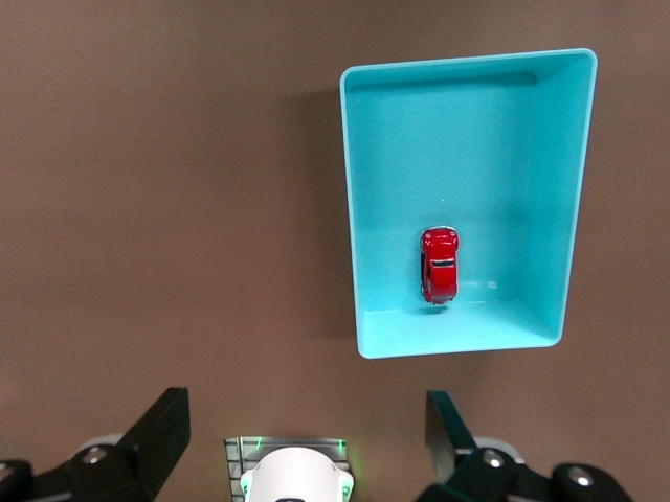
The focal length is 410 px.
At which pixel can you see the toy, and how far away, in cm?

440,263, 50.4cm

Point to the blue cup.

blue cup not visible

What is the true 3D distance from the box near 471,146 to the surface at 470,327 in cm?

22.5cm

